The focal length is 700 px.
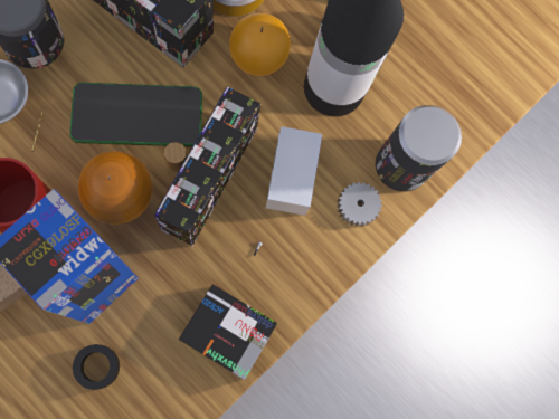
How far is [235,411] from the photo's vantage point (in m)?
1.383

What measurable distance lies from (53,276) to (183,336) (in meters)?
0.217

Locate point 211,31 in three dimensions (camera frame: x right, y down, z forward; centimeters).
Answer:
(-8.3, -21.8, 85.8)

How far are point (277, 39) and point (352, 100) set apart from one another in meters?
0.111

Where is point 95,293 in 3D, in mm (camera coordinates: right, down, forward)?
(-182, 83, 678)

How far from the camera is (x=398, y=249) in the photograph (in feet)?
4.868

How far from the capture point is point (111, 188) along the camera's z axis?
73.8 cm

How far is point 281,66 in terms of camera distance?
2.735 ft

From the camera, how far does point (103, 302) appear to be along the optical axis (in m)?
0.742

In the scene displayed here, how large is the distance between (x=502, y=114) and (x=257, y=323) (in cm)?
40.1

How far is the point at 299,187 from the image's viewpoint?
786mm

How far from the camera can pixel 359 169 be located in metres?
0.845

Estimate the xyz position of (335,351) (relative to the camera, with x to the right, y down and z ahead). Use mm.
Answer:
(115, 291, 1426)

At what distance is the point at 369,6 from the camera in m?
0.636

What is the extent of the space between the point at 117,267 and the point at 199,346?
14.7 cm

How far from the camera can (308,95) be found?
847 millimetres
